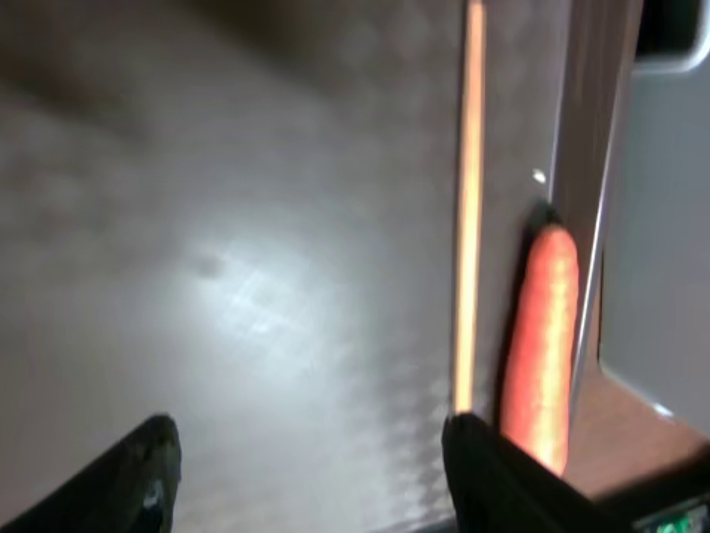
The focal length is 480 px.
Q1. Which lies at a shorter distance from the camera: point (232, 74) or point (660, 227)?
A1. point (232, 74)

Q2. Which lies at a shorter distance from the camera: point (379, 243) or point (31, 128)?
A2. point (31, 128)

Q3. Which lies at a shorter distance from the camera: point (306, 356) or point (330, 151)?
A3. point (330, 151)

